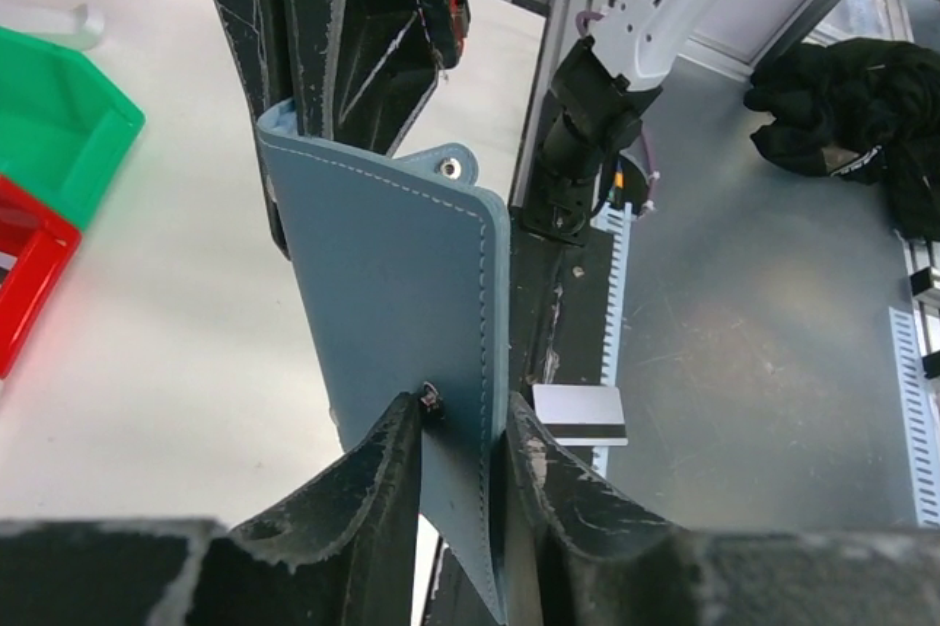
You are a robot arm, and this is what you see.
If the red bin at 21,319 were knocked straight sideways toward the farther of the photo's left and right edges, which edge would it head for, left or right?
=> Right.
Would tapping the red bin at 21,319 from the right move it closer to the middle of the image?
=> No.
